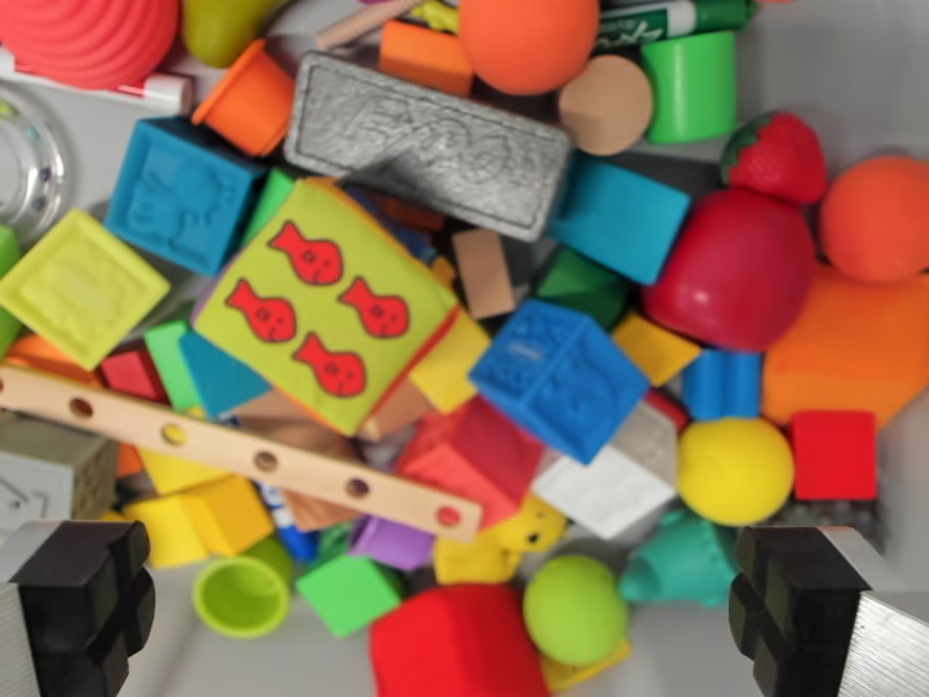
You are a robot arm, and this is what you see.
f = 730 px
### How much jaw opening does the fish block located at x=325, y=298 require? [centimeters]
~8.0 cm.

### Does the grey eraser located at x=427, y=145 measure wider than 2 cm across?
Yes.

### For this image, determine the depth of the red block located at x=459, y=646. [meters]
~0.403 m.

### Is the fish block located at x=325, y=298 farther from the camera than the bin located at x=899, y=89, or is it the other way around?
The bin.

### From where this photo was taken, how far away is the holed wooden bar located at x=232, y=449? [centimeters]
~39.5 cm.

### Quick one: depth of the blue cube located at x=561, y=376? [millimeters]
~335 mm.

